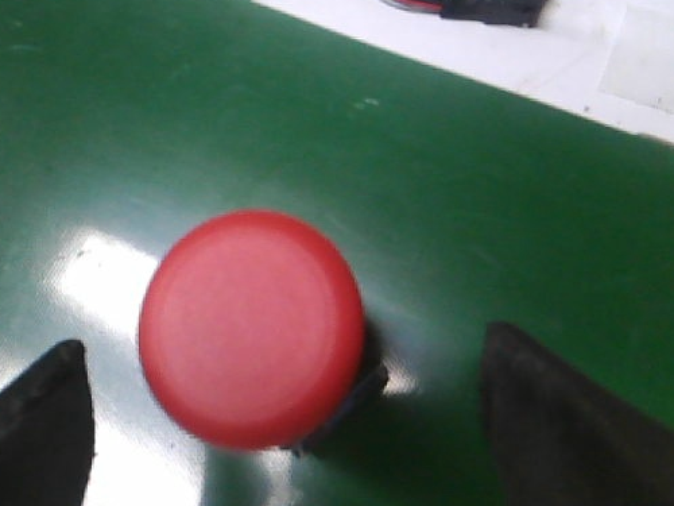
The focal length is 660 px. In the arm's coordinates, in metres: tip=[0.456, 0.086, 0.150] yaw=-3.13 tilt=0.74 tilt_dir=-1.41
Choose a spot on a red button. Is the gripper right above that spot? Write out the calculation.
Red button: at (250, 331)
Spot straight below the gripper: (294, 384)
Error right in the image: about -0.005 m
Error up in the image: about 0.007 m
Image right, in the arm's axes = (cos(yaw), sin(yaw)) = (cos(-3.13), sin(-3.13)) = (-1.000, -0.012)
Image up, in the arm's axes = (-sin(yaw), cos(yaw)) = (0.012, -1.000)
Move = error right * image right + error up * image up = -0.005 * (-1.000, -0.012) + 0.007 * (0.012, -1.000) = (0.005, -0.007) m
Goal = tip + move = (0.456, 0.086) + (0.005, -0.007) = (0.461, 0.079) m
Length of the move = sqrt(0.005^2 + (-0.007)^2) = 0.009 m
Lined up (within 0.02 m)? 0.009 < 0.02, so yes
